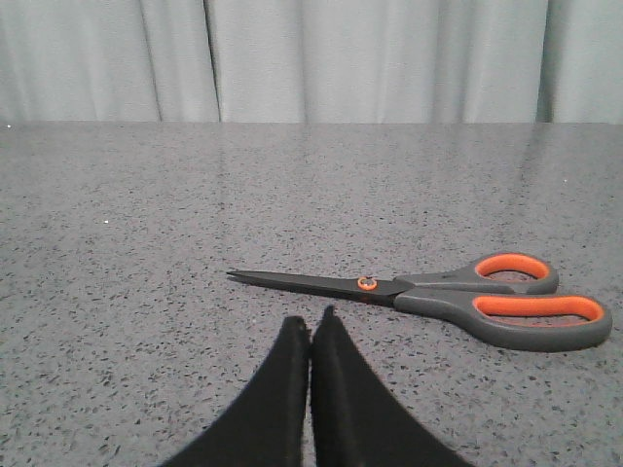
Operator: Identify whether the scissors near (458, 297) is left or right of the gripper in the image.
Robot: Right
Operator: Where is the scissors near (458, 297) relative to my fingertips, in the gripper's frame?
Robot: Right 7.8 centimetres / down 5.6 centimetres / forward 12.1 centimetres
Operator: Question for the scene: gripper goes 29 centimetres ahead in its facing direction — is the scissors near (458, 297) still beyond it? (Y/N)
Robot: N
